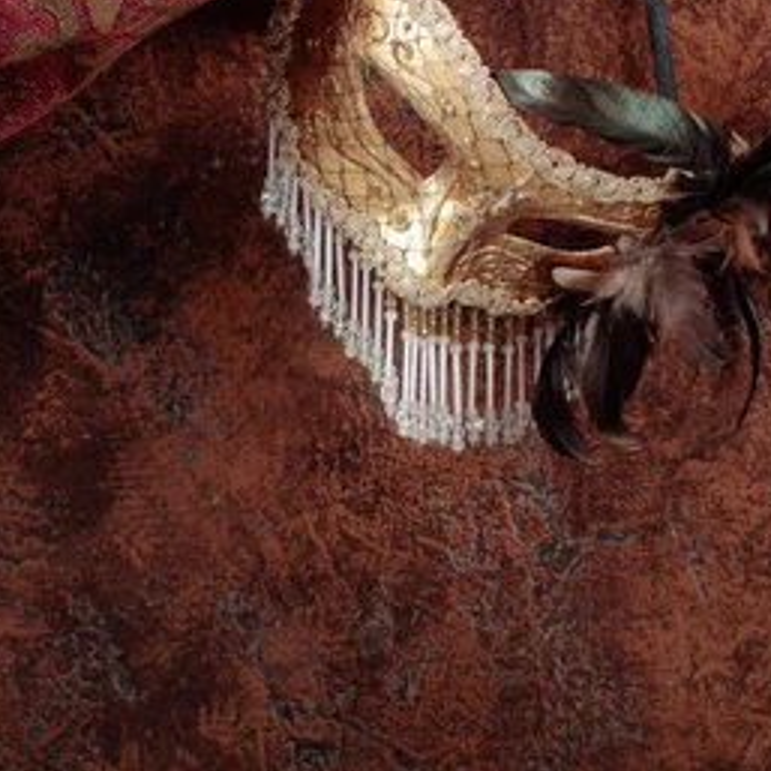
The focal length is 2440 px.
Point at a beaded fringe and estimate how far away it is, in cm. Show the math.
Pixel: (412, 340)
Endpoints: (265, 202), (526, 433)
Size in pixels = sqrt((526 - 265)^2 + (433 - 202)^2) = 349 px
Real size: about 12.6 cm
Distance from the camera = focal length * real size / size in pixels = 2440 * 12.6 / 349 = 88.1 cm
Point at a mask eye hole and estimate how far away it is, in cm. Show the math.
Pixel: (562, 235)
Endpoints: (508, 226), (613, 241)
Size in pixels = sqrt((613 - 508)^2 + (241 - 226)^2) = 106 px
Real size: about 3.9 cm
Distance from the camera = focal length * real size / size in pixels = 2440 * 3.9 / 106 = 89.8 cm
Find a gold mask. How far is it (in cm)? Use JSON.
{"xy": [427, 223], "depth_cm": 85.2}
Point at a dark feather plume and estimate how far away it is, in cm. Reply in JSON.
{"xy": [745, 214], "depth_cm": 83.4}
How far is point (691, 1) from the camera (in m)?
0.92
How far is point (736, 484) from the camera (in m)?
0.95
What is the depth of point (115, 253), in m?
0.94
